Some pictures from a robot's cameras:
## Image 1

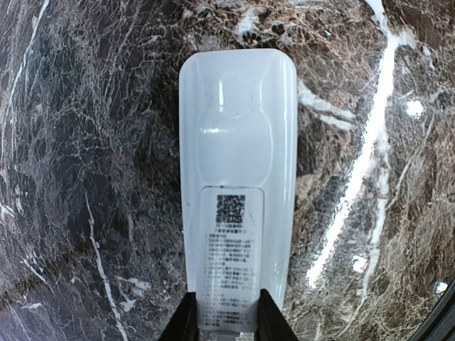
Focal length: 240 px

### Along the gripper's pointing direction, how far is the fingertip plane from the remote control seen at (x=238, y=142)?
around 0.9 in

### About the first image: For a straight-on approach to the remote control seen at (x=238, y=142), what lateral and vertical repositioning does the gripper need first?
right by 0.1 in, up by 2.4 in

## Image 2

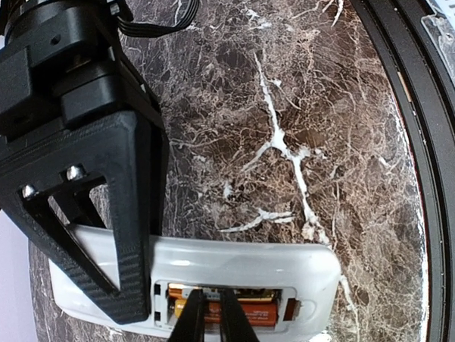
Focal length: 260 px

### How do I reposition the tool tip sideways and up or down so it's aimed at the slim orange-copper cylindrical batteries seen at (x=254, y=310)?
right by 0.7 in, down by 0.2 in

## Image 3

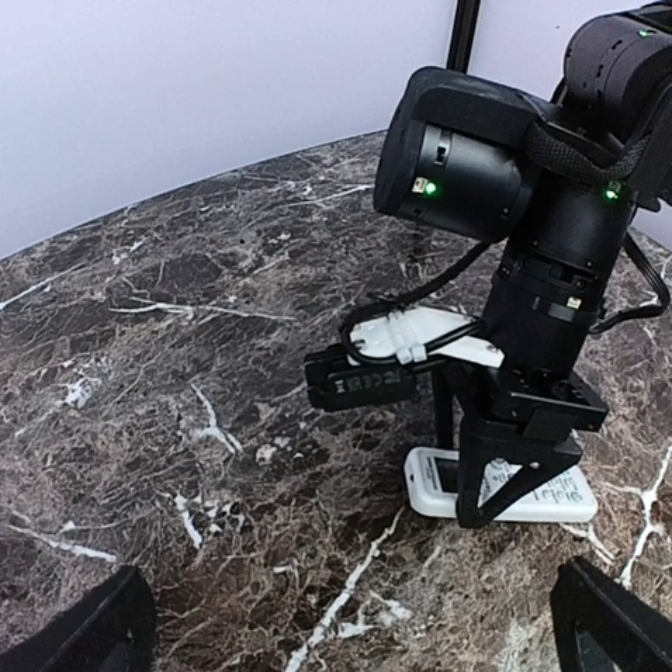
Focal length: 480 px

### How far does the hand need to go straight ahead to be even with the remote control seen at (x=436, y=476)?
around 6.1 in

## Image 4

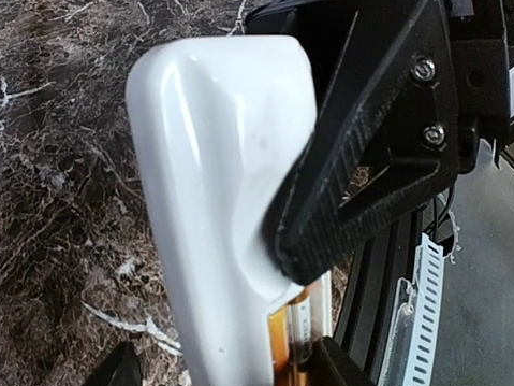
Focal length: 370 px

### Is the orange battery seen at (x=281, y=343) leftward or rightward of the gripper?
right

